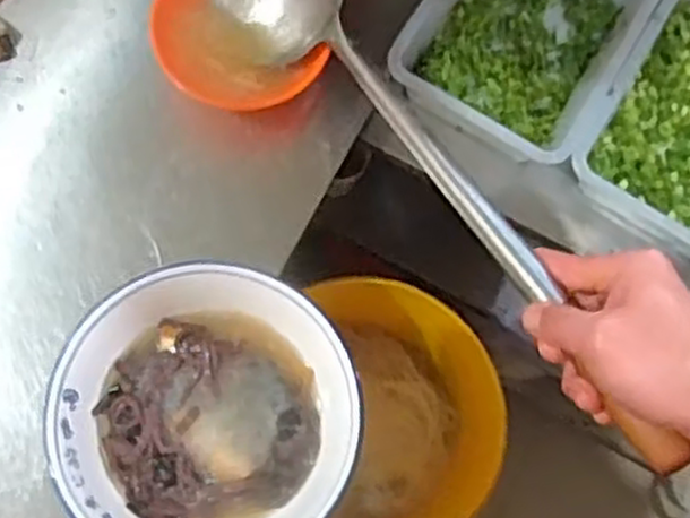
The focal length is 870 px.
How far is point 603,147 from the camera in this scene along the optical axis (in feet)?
2.443

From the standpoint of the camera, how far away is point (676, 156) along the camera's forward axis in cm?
77.8

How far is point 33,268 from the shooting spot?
2.278 feet

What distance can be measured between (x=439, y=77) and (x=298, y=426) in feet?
1.166

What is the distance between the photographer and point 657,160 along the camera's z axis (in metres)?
0.772

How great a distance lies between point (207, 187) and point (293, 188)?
0.072 metres

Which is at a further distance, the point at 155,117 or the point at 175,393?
the point at 155,117

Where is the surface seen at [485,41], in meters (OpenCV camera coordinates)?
(0.130, -0.201, 0.808)

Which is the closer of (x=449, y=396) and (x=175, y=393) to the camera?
(x=175, y=393)

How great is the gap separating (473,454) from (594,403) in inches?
14.35

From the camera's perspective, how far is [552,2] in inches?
32.91

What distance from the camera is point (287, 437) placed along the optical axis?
0.596 m

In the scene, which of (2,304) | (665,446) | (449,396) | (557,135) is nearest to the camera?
(665,446)

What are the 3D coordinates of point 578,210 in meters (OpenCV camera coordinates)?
(0.209, -0.043, 0.791)

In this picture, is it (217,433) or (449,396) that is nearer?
(217,433)

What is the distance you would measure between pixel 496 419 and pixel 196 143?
0.375 m

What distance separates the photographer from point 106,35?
2.452ft

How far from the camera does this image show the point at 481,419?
848mm

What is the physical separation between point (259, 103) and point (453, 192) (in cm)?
20.4

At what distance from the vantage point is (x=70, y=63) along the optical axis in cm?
73.6

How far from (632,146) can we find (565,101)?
0.266 feet

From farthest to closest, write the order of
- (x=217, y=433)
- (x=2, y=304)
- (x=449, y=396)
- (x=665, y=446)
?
(x=449, y=396)
(x=2, y=304)
(x=217, y=433)
(x=665, y=446)

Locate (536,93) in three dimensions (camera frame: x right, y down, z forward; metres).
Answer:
(0.175, -0.152, 0.805)
